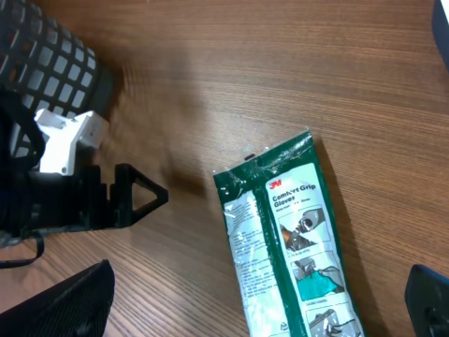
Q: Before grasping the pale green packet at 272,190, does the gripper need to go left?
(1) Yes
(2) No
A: 2
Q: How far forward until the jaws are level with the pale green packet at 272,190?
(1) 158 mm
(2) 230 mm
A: 2
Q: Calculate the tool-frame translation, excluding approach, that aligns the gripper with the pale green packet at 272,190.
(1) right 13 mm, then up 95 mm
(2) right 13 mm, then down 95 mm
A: 2
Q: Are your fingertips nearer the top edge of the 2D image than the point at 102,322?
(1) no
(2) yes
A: 2
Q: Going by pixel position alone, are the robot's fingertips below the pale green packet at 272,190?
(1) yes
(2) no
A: 1
